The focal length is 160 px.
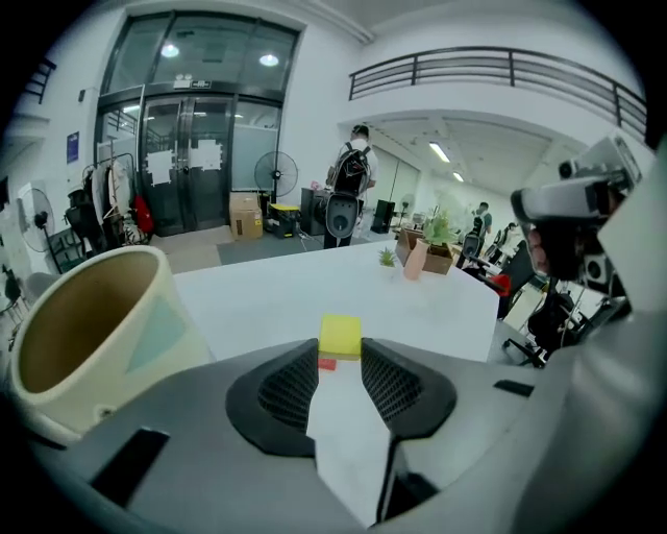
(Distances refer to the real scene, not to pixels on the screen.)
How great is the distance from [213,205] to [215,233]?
544mm

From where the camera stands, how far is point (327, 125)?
2.665 meters

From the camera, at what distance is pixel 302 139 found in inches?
100.80

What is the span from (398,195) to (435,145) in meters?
2.851

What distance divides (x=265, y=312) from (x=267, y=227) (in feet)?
9.487

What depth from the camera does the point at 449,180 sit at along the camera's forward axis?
14.876 ft

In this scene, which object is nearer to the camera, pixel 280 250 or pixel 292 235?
pixel 280 250

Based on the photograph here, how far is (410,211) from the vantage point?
5.359m

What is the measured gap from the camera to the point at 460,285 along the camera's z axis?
50.9 centimetres

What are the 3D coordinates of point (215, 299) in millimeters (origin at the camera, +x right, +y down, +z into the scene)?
(-269, 77, 289)

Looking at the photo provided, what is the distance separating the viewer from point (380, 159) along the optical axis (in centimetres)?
410.9

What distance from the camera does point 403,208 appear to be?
499.8 centimetres

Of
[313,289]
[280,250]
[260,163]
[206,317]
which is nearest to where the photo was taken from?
[206,317]

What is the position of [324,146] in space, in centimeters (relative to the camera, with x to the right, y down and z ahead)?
(-28.7, -252.4, 287.7)

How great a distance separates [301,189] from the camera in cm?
281.9

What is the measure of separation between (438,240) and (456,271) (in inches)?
13.48

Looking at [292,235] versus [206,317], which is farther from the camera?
[292,235]
